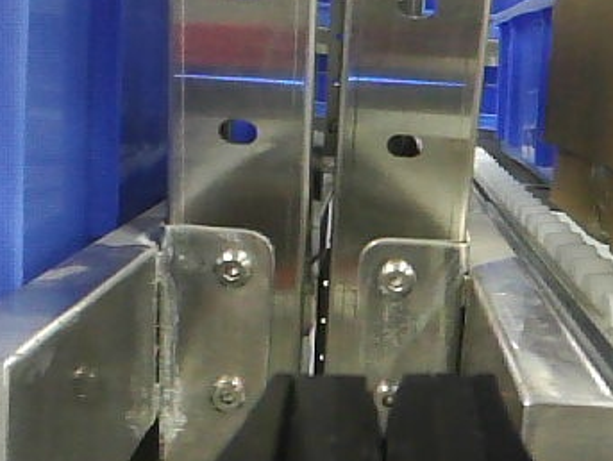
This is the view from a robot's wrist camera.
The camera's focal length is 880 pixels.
Give me the range from the camera to pixel (170, 410). Round it. Write numbers in words.
thirty-four centimetres
hey which is further back, pixel (506, 363) or pixel (313, 377)
pixel (506, 363)
how far pixel (170, 410) from pixel (433, 88)
Round it. Write numbers in words.
sixteen centimetres
At what distance from the camera does pixel (20, 83) appear? Round it. Write numbers in words.
twenty-six centimetres
Depth check: which is nearer the camera, pixel (604, 297) or pixel (256, 302)?
pixel (256, 302)
